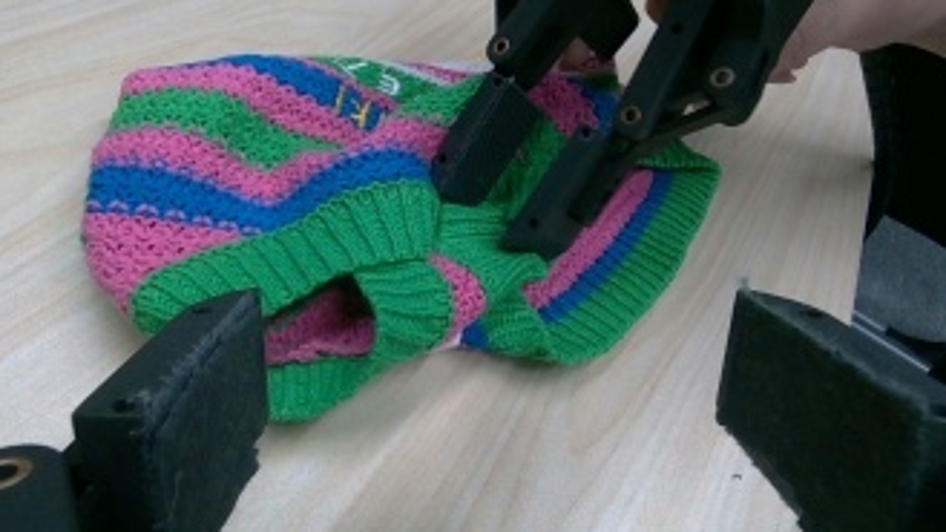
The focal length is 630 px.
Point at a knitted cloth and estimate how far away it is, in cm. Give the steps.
Location: (260, 182)
Opposite edges: (84, 230), (682, 250)
Span in the image = √((682 − 84)² + (250 − 230)²) = 598 px
True span ≈ 17.5 cm
Distance = focal length × true span / span in the image = 630 × 17.5 / 598 = 18.4 cm
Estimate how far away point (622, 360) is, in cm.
18.9
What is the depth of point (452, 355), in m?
0.17
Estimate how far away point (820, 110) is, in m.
0.34
